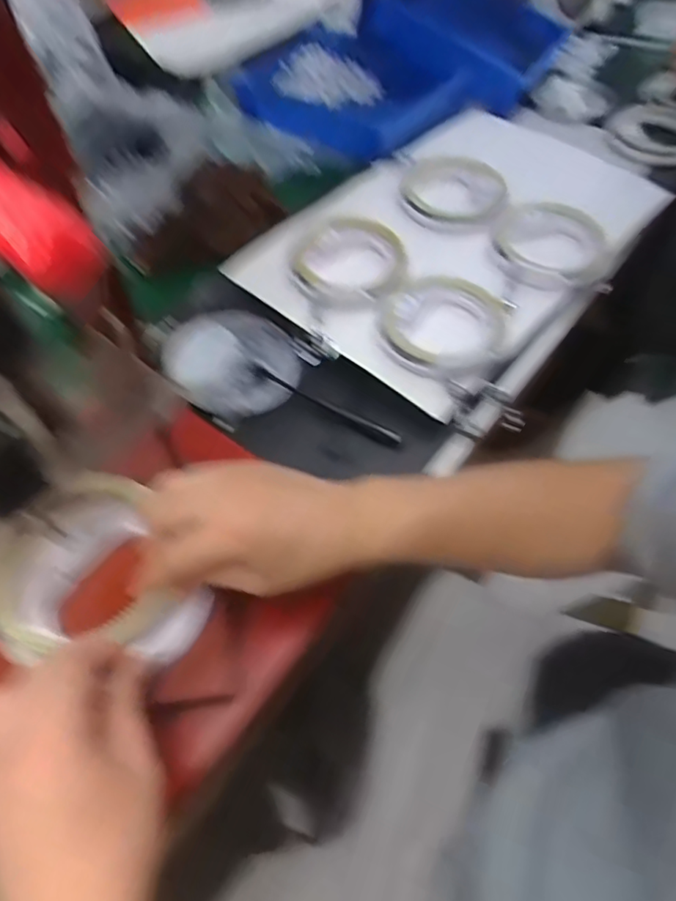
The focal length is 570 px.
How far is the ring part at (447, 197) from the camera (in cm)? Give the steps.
Opposite edges: (399, 193), (508, 193)
Actual size parallel to the image plane ≈ 13.8 cm
Size in pixels = 508 - 399 = 109 px
Distance from the camera = focal length * actual size / size in pixels = 570 * 13.8 / 109 = 72.2 cm
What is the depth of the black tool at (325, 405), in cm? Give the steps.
Opposite edges: (252, 369), (402, 445)
Actual size parallel to the image plane ≈ 16.9 cm
Size in pixels = sqrt((402 - 252)^2 + (445 - 369)^2) = 168 px
Distance from the camera = focal length * actual size / size in pixels = 570 * 16.9 / 168 = 57.3 cm
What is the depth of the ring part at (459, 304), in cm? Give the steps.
Opposite edges: (377, 327), (506, 327)
Actual size parallel to the image plane ≈ 13.2 cm
Size in pixels = 506 - 377 = 129 px
Distance from the camera = focal length * actual size / size in pixels = 570 * 13.2 / 129 = 58.3 cm
